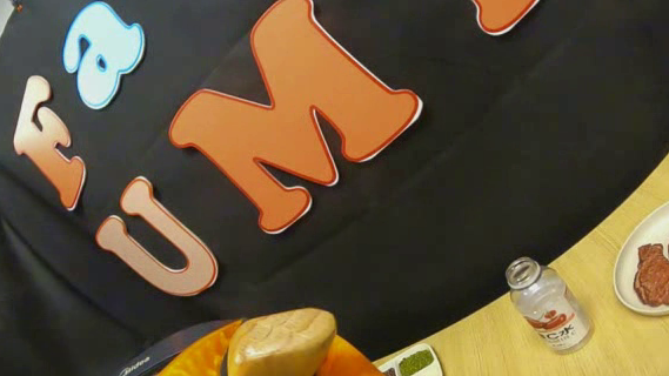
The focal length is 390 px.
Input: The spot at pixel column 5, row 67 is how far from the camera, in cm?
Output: Around 66.5 cm.
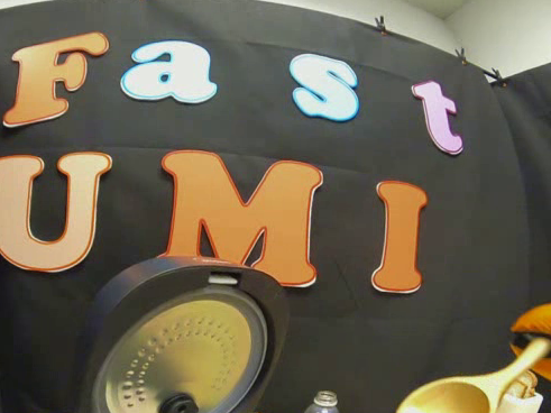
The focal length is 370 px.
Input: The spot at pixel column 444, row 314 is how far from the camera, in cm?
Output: Around 86.5 cm.
